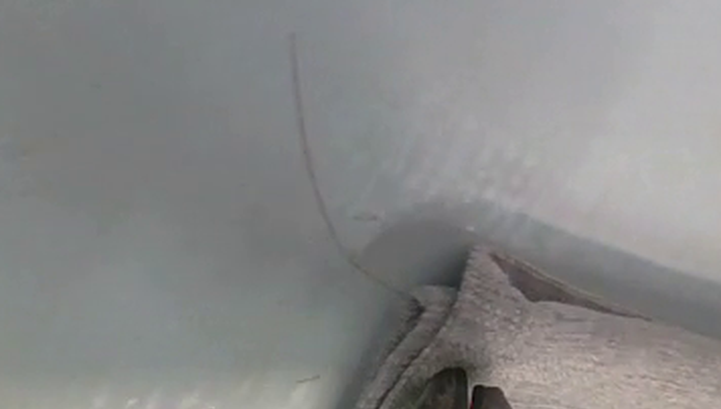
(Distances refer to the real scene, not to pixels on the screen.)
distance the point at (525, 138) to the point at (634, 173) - 3 cm
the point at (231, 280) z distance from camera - 12 cm
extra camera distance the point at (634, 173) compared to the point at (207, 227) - 3 cm
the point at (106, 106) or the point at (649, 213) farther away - The point at (649, 213)
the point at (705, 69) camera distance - 15 cm
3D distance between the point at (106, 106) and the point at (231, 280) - 3 cm
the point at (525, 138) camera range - 13 cm
